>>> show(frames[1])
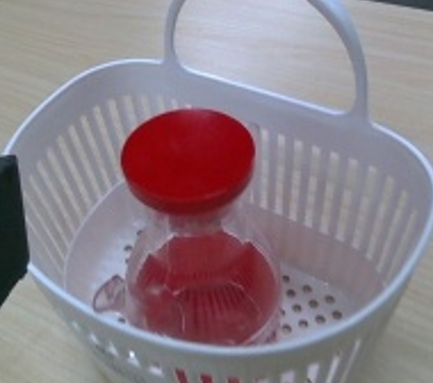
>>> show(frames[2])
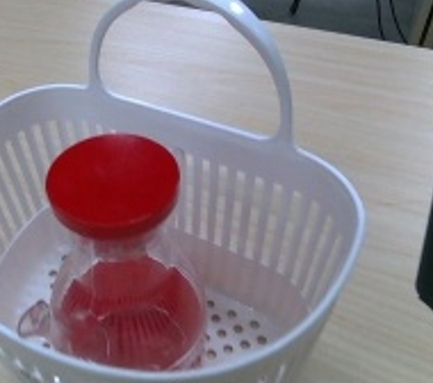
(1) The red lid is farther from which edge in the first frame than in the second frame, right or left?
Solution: Left.
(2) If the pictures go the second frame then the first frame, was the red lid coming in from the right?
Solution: No.
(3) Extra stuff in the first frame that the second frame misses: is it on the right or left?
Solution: Left.
